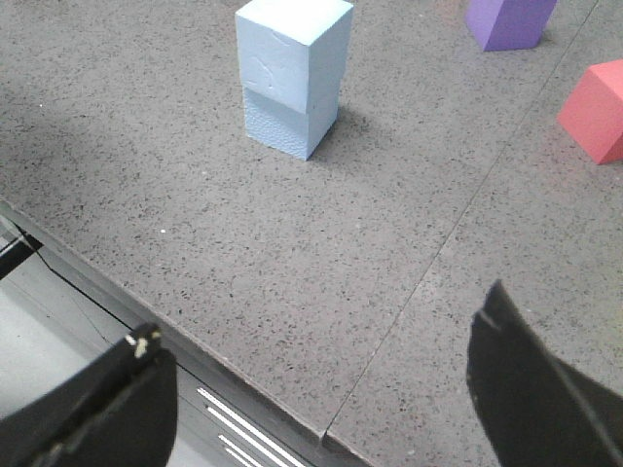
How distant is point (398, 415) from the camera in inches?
11.56

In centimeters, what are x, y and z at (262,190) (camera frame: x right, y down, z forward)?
(-3.7, -2.6, 38.8)

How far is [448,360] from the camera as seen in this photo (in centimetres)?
31.6

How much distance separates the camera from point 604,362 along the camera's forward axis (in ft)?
1.05

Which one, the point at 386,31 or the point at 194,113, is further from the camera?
the point at 386,31

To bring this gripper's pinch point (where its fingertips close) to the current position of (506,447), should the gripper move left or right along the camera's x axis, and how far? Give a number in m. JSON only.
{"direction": "right", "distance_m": 0.036}

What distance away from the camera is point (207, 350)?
312 millimetres

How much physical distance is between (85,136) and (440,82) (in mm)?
336

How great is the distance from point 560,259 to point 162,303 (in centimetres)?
29.4

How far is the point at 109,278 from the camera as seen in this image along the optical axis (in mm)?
336

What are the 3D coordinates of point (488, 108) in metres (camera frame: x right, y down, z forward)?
(0.172, -0.109, 0.462)

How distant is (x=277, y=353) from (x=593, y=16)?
1.800 ft

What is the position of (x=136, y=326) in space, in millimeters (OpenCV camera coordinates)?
(-163, 99, 457)

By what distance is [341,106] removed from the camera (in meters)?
0.45

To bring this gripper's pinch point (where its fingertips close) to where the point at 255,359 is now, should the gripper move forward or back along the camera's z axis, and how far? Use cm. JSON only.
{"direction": "forward", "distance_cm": 19.2}

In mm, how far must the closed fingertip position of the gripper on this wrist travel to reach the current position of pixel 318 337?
208

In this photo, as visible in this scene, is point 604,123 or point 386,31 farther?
point 386,31

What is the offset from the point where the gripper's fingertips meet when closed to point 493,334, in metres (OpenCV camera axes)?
(0.036, -0.009, -0.016)

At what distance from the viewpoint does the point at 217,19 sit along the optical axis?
520 millimetres

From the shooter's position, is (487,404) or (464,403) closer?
(487,404)

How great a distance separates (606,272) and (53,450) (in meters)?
0.39

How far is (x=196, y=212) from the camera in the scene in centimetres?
37.2

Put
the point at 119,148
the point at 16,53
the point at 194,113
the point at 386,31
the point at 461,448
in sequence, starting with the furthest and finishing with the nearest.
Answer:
the point at 386,31 → the point at 16,53 → the point at 194,113 → the point at 119,148 → the point at 461,448

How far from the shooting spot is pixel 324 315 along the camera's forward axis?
32.8 centimetres

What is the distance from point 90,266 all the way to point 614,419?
340mm

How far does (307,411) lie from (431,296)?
11.9 cm

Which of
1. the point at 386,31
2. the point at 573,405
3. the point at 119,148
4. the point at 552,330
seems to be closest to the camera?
the point at 573,405
